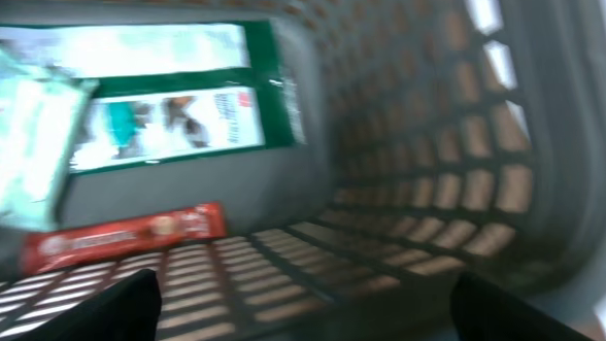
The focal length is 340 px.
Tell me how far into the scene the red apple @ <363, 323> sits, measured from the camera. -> Not in this picture.
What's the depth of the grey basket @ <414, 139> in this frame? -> 276 mm.
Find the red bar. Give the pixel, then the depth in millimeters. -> <126, 235>, 291 mm
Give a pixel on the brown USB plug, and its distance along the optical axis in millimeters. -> Not in frame.
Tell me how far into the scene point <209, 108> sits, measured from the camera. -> 327 mm.
